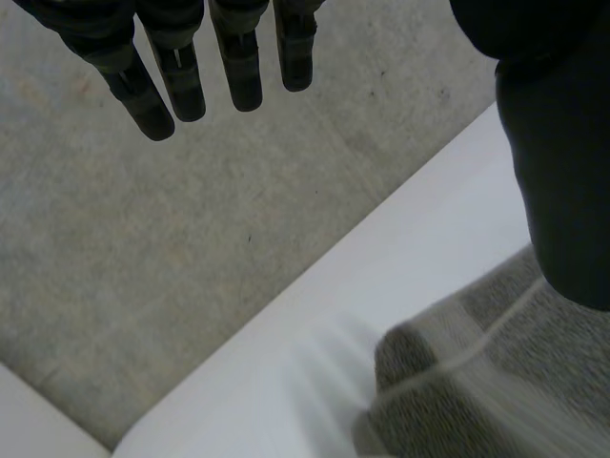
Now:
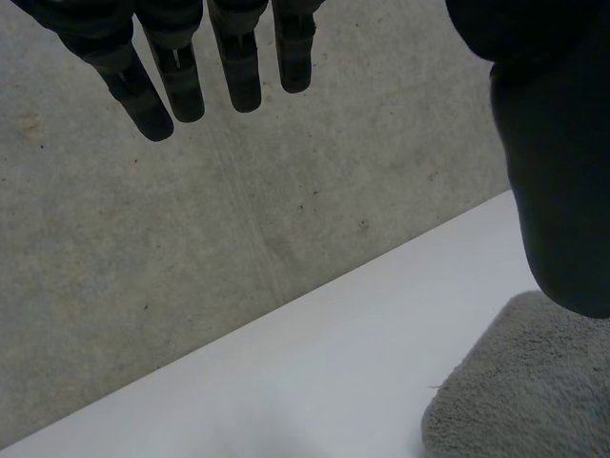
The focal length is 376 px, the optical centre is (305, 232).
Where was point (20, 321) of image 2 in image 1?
[145, 278]
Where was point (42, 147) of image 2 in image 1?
[101, 105]
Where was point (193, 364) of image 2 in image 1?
[314, 279]
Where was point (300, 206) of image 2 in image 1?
[371, 92]
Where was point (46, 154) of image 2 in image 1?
[107, 111]
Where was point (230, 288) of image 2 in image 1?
[324, 199]
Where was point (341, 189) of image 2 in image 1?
[410, 60]
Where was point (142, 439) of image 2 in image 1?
[297, 350]
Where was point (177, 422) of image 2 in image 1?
[325, 327]
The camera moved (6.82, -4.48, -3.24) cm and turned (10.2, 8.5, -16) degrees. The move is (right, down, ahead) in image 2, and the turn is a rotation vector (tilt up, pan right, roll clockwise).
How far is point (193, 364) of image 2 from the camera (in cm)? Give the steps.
Match in image 1: (314, 279)
Lens distortion: small
With the camera's turn undone = (314, 279) rotated by (-10.2, -8.5, 16) degrees = (234, 342)
Parallax in x = 234 - 193 = 41 px
Pixels from centre = 234 - 305 = -71 px
Depth = (focal length · move right - pixels from centre · move ahead) / parallax = (376 · 6.82 - (-71) · (-3.24)) / 41 = (2564.32 - 230.04) / 41 = 2334.28 / 41 = 56.9 cm
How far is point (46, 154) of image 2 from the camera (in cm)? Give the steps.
Match in image 1: (107, 111)
Lens distortion: small
With the camera's turn undone = (107, 111) rotated by (-10.2, -8.5, 16) degrees = (78, 115)
Parallax in y = 115 - 154 = -39 px
Pixels from centre = 115 - 232 = -117 px
Depth = (focal length · move down - pixels from centre · move ahead) / parallax = (376 · (-4.48) - (-117) · (-3.24)) / (-39) = (-1684.48 - 379.08) / (-39) = -2063.56 / (-39) = 52.9 cm
